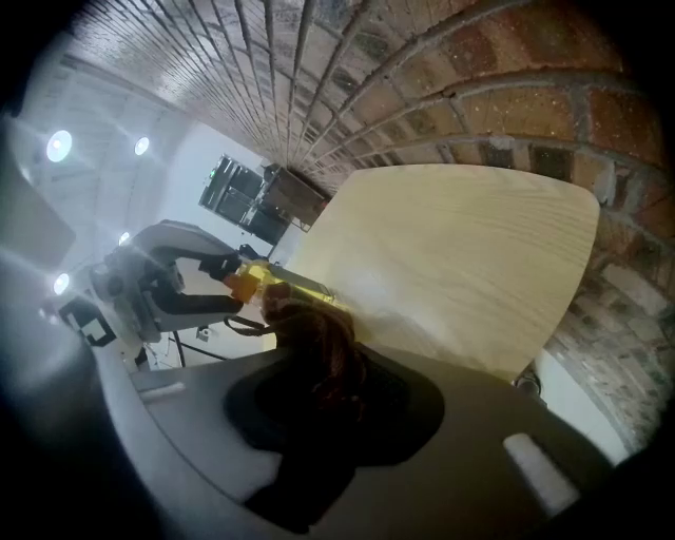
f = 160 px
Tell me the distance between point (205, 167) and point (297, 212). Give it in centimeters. roughly 409 centimeters
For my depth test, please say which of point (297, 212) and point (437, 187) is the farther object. Point (297, 212) sits farther back.
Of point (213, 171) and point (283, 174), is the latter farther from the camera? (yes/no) No.
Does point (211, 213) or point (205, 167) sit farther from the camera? Point (211, 213) is deeper.
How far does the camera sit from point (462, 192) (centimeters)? That's 17 centimeters.
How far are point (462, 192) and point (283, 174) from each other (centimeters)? Best guess: 188 centimeters.
